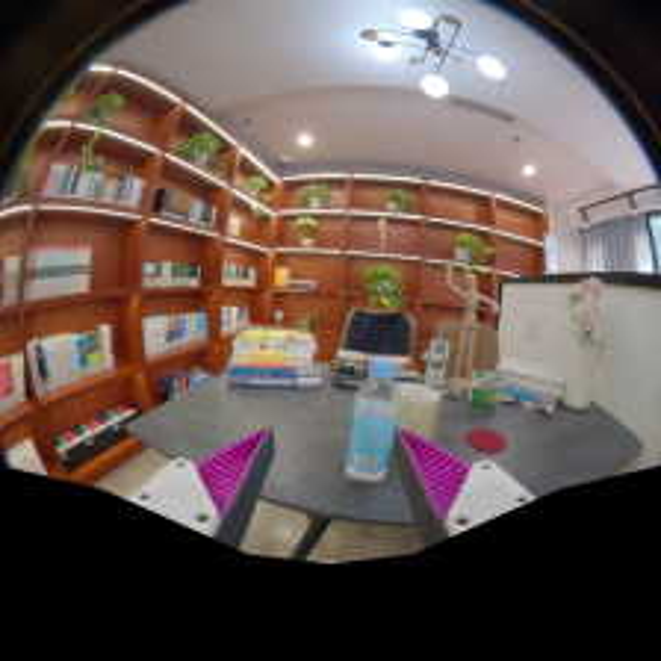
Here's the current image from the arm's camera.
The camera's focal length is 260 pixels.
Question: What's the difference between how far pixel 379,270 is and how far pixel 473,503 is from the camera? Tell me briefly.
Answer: Close to 2.376 m.

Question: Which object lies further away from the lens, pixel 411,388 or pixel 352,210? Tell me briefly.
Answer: Pixel 352,210 sits farther back.

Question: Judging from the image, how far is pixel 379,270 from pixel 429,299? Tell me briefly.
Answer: Just about 0.660 m.

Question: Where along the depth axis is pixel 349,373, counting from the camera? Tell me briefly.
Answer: The camera is 0.678 m from pixel 349,373.

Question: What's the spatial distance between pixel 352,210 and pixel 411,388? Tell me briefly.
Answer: I get 2.427 m.

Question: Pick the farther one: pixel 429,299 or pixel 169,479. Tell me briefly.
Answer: That would be pixel 429,299.

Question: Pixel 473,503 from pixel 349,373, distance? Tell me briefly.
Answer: Just about 0.619 m.

